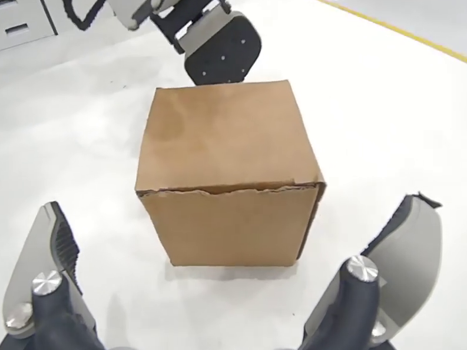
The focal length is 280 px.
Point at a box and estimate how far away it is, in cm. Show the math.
Pixel: (232, 186)
Edges: (137, 181), (319, 171)
Apparent size = sqrt((319 - 137)^2 + (181 - 171)^2) = 182 px
True size: about 8.2 cm
Distance from the camera = focal length * true size / apparent size = 280 * 8.2 / 182 = 12.6 cm
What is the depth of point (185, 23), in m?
0.20
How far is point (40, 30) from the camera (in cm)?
151.4
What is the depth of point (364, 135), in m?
0.24
